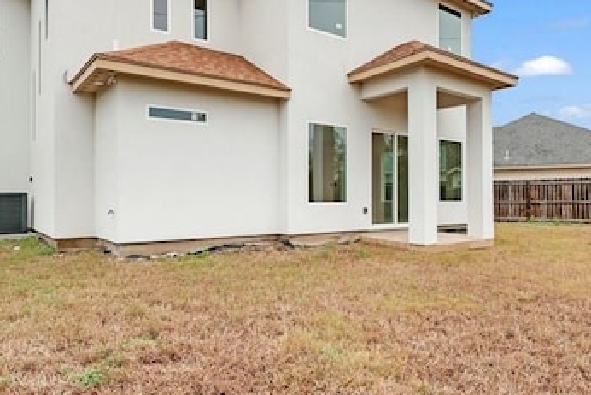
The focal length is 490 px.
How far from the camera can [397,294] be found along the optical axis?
18.5 ft

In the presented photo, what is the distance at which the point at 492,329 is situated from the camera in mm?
4330

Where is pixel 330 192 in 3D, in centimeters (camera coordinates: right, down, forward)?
(73, -11, 1003)

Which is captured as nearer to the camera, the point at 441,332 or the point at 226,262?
the point at 441,332

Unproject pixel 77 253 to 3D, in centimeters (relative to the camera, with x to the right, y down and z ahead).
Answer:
(-388, 100, 869)

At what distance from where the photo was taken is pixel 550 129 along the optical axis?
2343 cm

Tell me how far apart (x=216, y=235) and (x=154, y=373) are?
5661 millimetres

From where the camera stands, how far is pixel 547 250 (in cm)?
935

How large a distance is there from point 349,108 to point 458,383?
7.75 meters

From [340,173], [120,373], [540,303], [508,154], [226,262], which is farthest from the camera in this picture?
[508,154]

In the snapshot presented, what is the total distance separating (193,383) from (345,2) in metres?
8.99

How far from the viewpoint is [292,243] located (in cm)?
948

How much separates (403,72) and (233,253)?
15.6ft

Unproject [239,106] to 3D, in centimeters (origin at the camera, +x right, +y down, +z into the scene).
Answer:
(-104, -171, 916)

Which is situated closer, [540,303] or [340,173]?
[540,303]

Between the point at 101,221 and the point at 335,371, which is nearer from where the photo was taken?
the point at 335,371

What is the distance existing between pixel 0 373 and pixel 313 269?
4518 millimetres

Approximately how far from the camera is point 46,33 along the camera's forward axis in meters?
9.46

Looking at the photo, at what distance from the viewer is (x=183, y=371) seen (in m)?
3.34

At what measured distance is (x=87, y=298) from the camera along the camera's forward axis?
5.40 meters

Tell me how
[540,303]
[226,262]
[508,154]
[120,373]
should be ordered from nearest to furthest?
[120,373] → [540,303] → [226,262] → [508,154]

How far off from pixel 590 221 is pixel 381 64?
1123 cm

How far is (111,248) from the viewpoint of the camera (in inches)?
330
